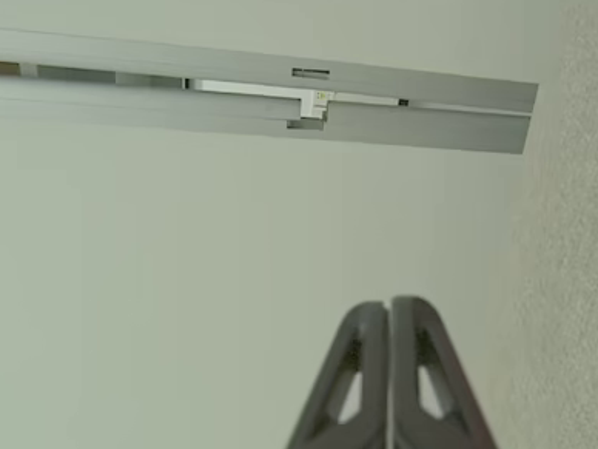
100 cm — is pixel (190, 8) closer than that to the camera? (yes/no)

Yes.

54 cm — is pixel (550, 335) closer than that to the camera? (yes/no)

Yes.

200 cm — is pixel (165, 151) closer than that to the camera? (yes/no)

Yes.

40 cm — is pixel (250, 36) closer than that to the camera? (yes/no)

No.

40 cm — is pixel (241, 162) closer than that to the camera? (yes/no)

No.

